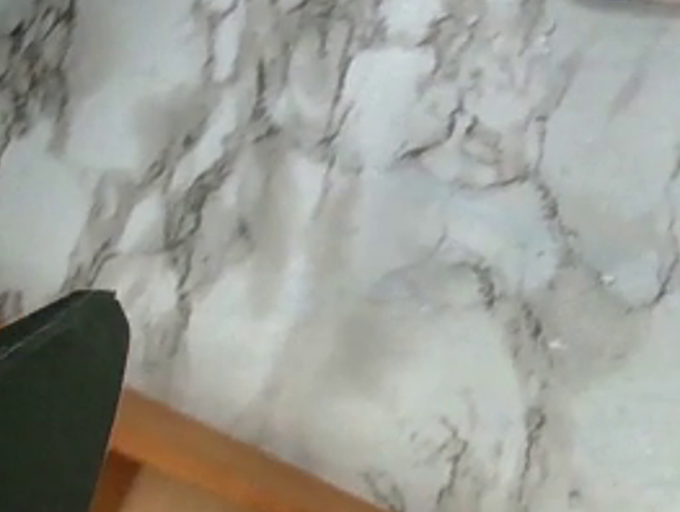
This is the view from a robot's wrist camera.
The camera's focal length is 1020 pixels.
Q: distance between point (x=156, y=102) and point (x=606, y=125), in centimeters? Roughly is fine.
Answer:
16 centimeters
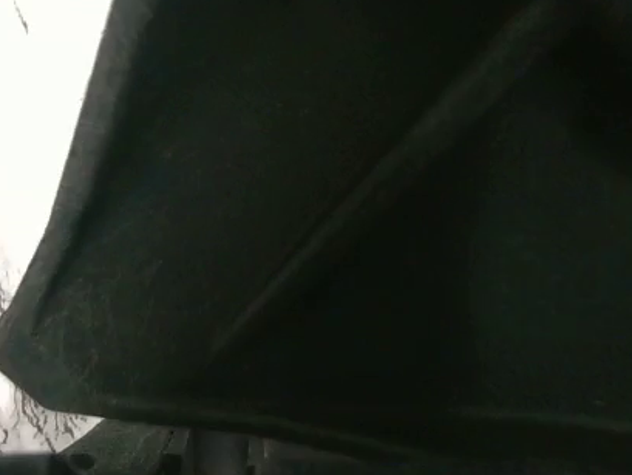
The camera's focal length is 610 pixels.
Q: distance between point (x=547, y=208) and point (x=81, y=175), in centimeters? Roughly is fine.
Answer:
5 centimeters
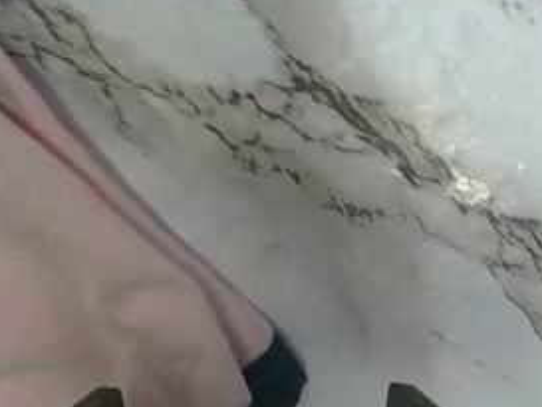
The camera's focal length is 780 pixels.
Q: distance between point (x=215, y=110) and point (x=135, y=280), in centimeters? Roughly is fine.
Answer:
4 centimeters
